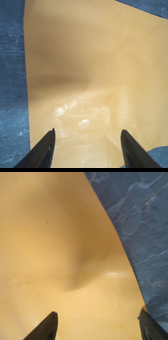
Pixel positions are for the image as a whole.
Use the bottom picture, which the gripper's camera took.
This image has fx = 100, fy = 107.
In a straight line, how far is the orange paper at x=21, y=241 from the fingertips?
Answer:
100 millimeters, roughly.
